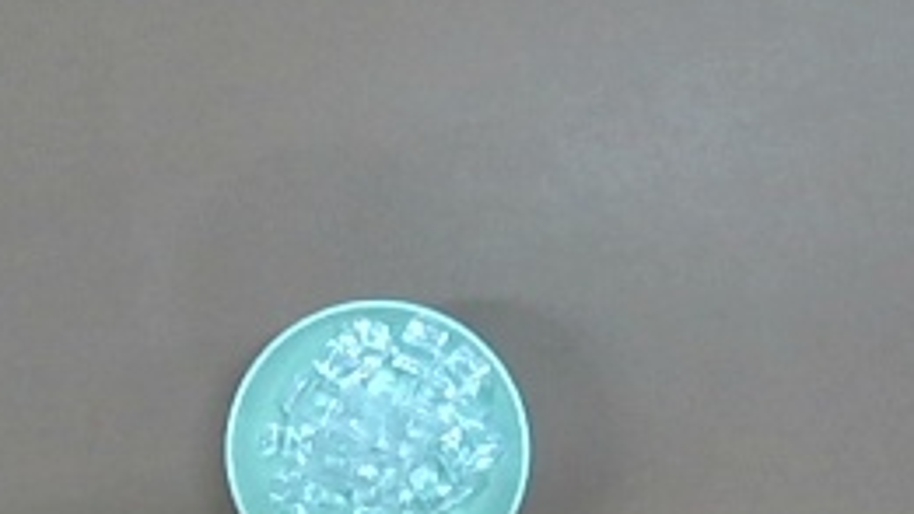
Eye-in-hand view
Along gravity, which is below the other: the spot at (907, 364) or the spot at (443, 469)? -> the spot at (907, 364)
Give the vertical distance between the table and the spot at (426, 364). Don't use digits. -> one inch
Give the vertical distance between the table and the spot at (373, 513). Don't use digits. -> one inch
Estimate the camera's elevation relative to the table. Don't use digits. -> twenty-six inches
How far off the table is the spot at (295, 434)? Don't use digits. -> one inch
